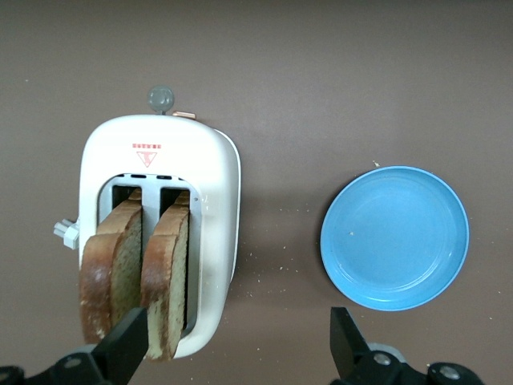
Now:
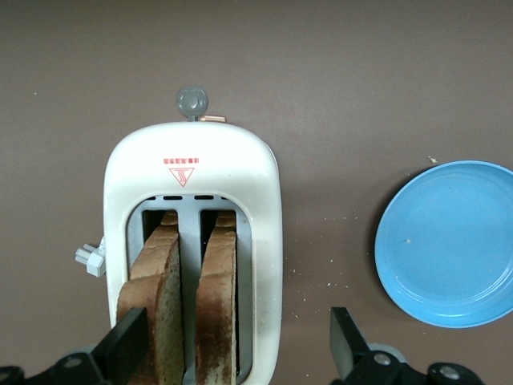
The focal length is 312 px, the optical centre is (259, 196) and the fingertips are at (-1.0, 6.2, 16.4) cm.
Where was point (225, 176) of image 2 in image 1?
[183, 161]
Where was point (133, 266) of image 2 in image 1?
[99, 225]
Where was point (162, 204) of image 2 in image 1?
[129, 181]
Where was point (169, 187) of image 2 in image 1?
[136, 167]
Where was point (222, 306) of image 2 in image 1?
[165, 256]
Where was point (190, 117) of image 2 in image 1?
[158, 111]
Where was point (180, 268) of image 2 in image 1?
[142, 235]
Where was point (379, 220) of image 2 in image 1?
[326, 213]
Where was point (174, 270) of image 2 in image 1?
[135, 235]
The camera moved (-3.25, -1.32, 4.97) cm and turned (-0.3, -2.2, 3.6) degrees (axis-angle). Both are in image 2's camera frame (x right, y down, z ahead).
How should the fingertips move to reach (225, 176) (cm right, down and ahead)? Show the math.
In image 1: (183, 161)
Lens distortion: small
Without the rotation = (183, 161) rotated by (0.3, 2.2, -3.6) degrees = (193, 164)
Disparity in x = 193 - 225 = -32 px
Pixels from centre = 193 - 259 = -66 px
Depth = (focal length · move right - pixels from centre · move ahead) / disparity = (312 · (-3.25) - (-66) · 4.97) / (-32) = (-1014 - (-328.02)) / (-32) = -685.98 / (-32) = 21.4 cm
Right of the camera = (x - centre x) · depth / focal length = (225 - 259) · 21.4 / 312 = -2.3 cm
Down from the camera = (y - centre y) · depth / focal length = (176 - 196) · 21.4 / 312 = -1.4 cm
Offset = (right, down, depth) - fingertips = (-2.3, -1.4, 21.4) - (-1.0, 6.2, 16.4) = (-1.3, -7.6, 5.0) cm
Would the fingertips close on that exact spot? no
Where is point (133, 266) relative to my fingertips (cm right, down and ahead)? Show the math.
In image 1: (99, 225)
Lens distortion: small
Without the rotation = (99, 225) rotated by (0.3, 2.2, -3.6) degrees = (116, 232)
Disparity in y = 232 - 266 = -34 px
Pixels from centre = 232 - 196 = 36 px
Depth = (focal length · move down - pixels from centre · move ahead) / disparity = (312 · (-1.32) - 36 · 4.97) / (-34) = (-411.84 - 178.92) / (-34) = -590.76 / (-34) = 17.4 cm
Right of the camera = (x - centre x) · depth / focal length = (133 - 259) · 17.4 / 312 = -7.0 cm
Down from the camera = (y - centre y) · depth / focal length = (266 - 196) · 17.4 / 312 = 3.9 cm
Offset = (right, down, depth) - fingertips = (-7.0, 3.9, 17.4) - (-1.0, 6.2, 16.4) = (-6.0, -2.3, 1.0) cm
Would the fingertips close on that exact spot? no
